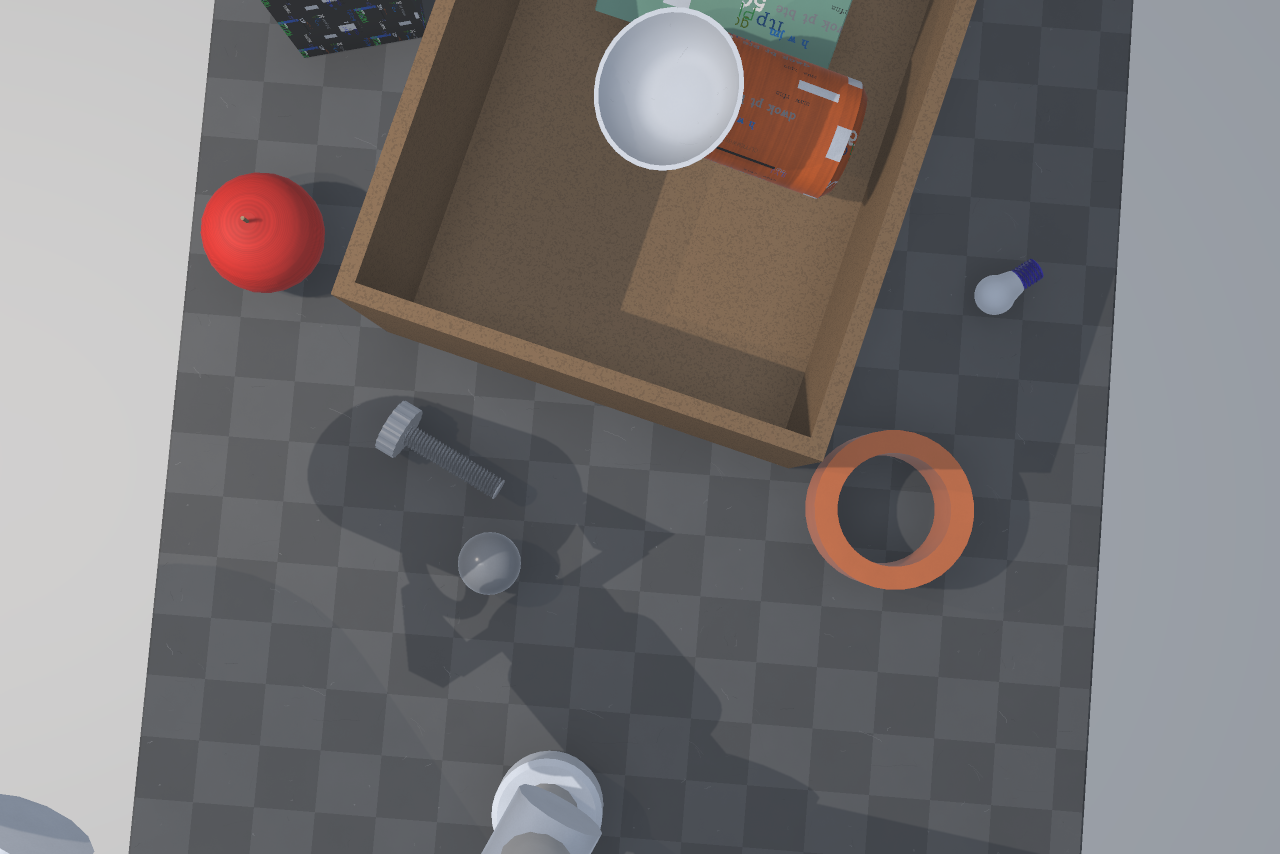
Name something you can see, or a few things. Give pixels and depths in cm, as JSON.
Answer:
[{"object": "bowl", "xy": [668, 88], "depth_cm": 79.6}, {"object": "bulb", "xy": [1006, 287], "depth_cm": 89.0}]

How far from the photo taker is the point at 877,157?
0.914m

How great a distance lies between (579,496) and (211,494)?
259 millimetres

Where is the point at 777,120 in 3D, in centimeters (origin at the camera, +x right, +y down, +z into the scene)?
(8.6, -19.2, 80.6)

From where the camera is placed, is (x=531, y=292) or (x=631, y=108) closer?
(x=631, y=108)

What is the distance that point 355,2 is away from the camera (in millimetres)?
846

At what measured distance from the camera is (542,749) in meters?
0.899

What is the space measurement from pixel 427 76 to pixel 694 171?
234 mm

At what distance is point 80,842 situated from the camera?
562 millimetres

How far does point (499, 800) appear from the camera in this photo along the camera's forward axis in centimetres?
86.2

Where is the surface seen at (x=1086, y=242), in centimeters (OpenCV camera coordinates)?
(31.8, -13.2, 91.9)

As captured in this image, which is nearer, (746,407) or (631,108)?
(631,108)

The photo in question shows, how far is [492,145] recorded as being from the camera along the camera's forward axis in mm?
919

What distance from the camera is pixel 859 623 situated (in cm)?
90.4

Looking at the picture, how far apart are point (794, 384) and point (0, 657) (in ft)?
4.010

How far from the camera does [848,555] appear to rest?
33.80 inches

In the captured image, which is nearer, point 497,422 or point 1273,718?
point 497,422

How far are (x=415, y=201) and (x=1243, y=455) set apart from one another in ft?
4.121
